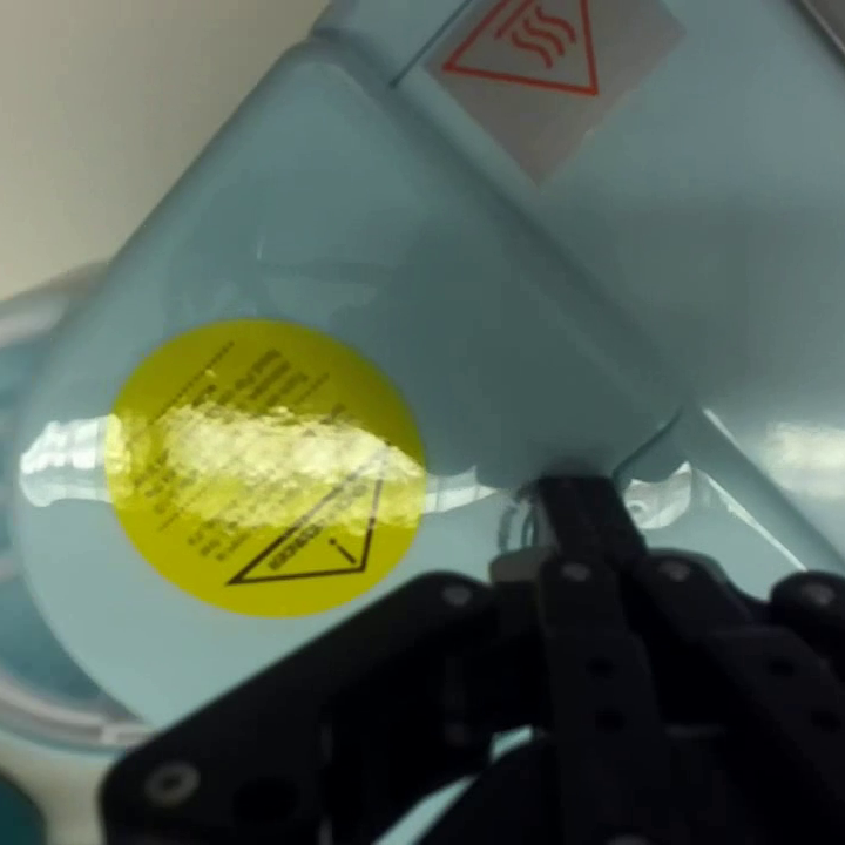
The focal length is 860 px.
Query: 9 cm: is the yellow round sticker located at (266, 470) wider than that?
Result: No
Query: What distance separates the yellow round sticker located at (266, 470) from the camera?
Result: 172 mm or so.
